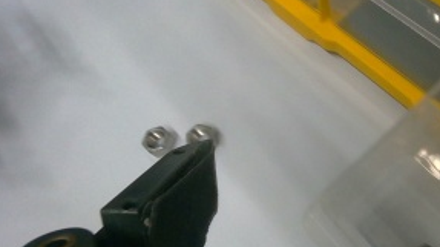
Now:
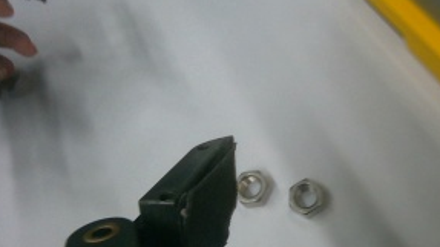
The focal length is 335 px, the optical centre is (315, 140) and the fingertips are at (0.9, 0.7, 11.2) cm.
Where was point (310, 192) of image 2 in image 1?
[202, 132]
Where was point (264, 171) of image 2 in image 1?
[166, 126]
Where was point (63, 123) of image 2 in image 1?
out of view
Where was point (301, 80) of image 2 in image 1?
[191, 53]
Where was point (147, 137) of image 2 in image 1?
[69, 122]
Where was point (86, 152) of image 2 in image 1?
[16, 144]
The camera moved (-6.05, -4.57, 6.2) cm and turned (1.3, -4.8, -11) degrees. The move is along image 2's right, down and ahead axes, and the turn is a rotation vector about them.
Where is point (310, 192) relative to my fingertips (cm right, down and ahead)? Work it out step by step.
Same point in image 1: (202, 132)
Lens distortion: small
Corrected for the turn = (202, 132) rotated by (-1.3, 4.8, 11) degrees = (235, 121)
Shift in x = 235 − 310 = -75 px
Pixels from centre = 235 − 315 = -80 px
Depth = (focal length × move right − pixels from centre × move ahead) ÷ shift = (335 × (-6.05) − (-80) × 6.2) ÷ (-75) = (-2026.75 − (-496)) ÷ (-75) = -1530.75 ÷ (-75) = 20.4 cm
Right of the camera = (x − centre x) × depth ÷ focal length = (310 − 315) × 20.4 ÷ 335 = -0.3 cm
Down from the camera = (y − centre y) × depth ÷ focal length = (192 − 140) × 20.4 ÷ 335 = 3.2 cm
Offset = (right, down, depth) − fingertips = (-0.3, 3.2, 20.4) − (0.9, 0.7, 11.2) = (-1.2, 2.5, 9.2) cm
Between the fingers? no
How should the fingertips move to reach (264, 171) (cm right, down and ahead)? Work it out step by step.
Same point in image 1: (166, 126)
Lens distortion: small
Corrected for the turn = (166, 126) rotated by (-1.3, 4.8, 11) degrees = (203, 109)
Shift in y = 109 − 171 = -62 px
Pixels from centre = 109 − 140 = -31 px
Depth = (focal length × move down − pixels from centre × move ahead) ÷ shift = (335 × (-4.57) − (-31) × 6.2) ÷ (-62) = (-1530.95 − (-192.2)) ÷ (-62) = -1338.75 ÷ (-62) = 21.6 cm
Right of the camera = (x − centre x) × depth ÷ focal length = (264 − 315) × 21.6 ÷ 335 = -3.3 cm
Down from the camera = (y − centre y) × depth ÷ focal length = (171 − 140) × 21.6 ÷ 335 = 2.0 cm
Offset = (right, down, depth) − fingertips = (-3.3, 2.0, 21.6) − (0.9, 0.7, 11.2) = (-4.2, 1.3, 10.4) cm
Between the fingers? no
